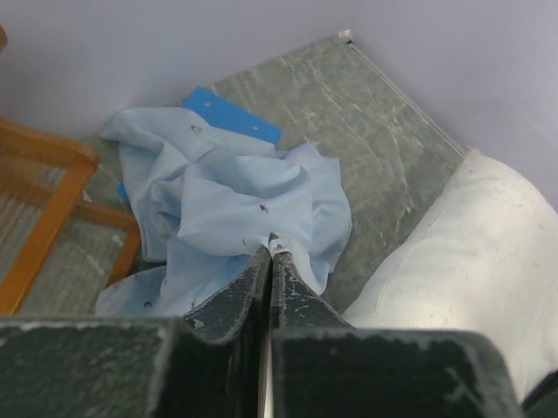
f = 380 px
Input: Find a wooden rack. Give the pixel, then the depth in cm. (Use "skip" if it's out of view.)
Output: [43, 238], 33 cm
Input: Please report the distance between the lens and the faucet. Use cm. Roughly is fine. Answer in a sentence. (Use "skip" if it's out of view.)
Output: skip
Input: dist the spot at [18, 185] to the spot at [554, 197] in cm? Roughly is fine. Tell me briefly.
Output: Somewhere around 86 cm.
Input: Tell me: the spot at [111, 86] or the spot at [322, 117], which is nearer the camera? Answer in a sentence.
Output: The spot at [111, 86] is nearer the lens.
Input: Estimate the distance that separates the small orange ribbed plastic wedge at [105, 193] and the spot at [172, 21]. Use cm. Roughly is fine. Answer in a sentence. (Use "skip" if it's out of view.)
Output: skip
